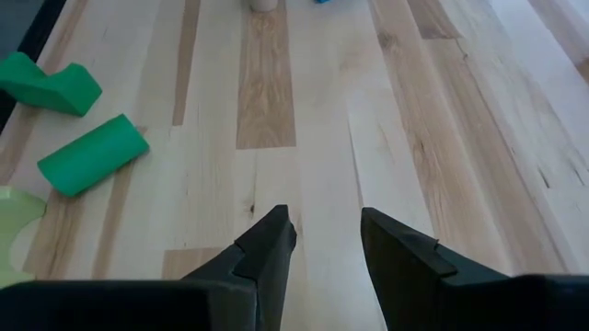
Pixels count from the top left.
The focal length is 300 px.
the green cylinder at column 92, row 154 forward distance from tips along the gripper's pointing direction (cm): 9.1
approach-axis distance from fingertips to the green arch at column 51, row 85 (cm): 13.0
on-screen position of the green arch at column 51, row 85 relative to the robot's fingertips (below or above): above
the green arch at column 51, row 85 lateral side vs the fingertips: left
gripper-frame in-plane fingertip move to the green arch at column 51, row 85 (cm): 19.4 left, 3.6 up
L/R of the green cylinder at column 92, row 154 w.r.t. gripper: left
